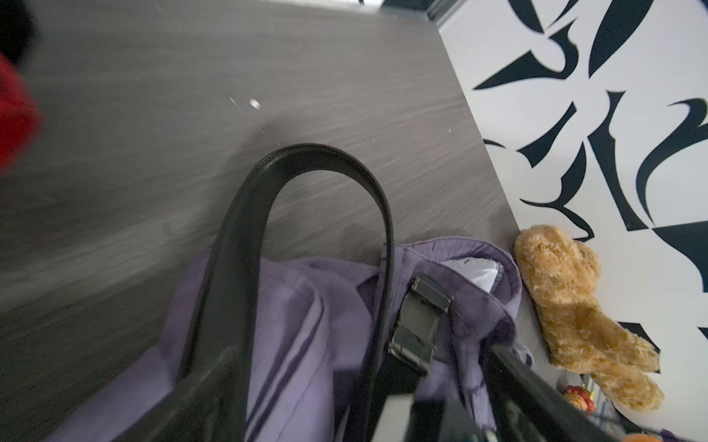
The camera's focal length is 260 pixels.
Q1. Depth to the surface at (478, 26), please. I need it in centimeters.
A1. I'd say 48.6 cm.

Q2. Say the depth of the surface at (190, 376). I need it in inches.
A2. Roughly 3.1 in from the viewpoint.

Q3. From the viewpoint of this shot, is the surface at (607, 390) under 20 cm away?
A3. No.

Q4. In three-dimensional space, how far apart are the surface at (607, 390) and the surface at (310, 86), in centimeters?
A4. That's roughly 62.2 cm.

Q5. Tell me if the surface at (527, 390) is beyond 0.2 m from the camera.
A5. No.

